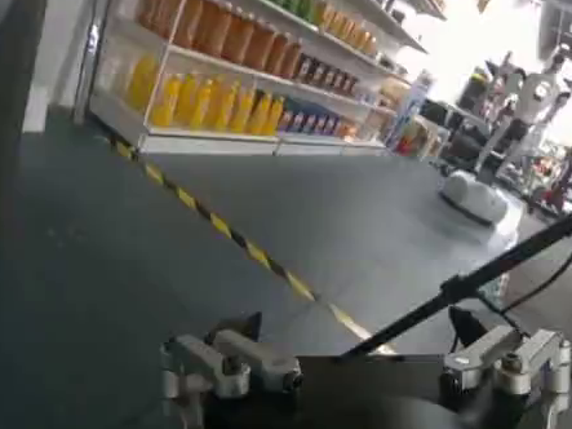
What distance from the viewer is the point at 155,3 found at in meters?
1.80

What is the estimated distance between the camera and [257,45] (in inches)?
85.68

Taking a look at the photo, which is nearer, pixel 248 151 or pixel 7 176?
pixel 7 176

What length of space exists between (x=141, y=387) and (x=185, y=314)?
0.25 m

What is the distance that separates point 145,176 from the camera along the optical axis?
1706 mm

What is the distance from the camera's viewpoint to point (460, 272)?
229.8 centimetres

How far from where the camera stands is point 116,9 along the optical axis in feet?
6.13

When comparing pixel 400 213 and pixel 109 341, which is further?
pixel 400 213

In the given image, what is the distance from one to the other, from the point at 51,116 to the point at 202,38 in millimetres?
693

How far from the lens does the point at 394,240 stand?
7.461ft

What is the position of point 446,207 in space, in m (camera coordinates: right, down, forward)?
(1.443, -0.064, 3.710)

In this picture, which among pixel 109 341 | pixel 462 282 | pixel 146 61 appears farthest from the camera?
pixel 146 61

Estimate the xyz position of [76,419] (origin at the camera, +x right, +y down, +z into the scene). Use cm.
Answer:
(-34.3, 33.9, 74.9)

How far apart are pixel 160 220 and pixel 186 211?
147mm

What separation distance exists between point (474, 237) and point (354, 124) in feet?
4.78

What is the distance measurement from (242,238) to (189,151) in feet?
2.52

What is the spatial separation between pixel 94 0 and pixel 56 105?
462mm

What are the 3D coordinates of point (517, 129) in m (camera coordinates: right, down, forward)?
(1.981, -0.727, 3.448)

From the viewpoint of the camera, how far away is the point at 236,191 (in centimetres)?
196.1

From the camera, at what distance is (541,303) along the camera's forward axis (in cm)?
241.7

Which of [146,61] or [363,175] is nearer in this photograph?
[146,61]

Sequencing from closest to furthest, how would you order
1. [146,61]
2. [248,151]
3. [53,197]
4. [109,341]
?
1. [109,341]
2. [53,197]
3. [146,61]
4. [248,151]

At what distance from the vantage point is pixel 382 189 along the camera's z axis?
127.98 inches
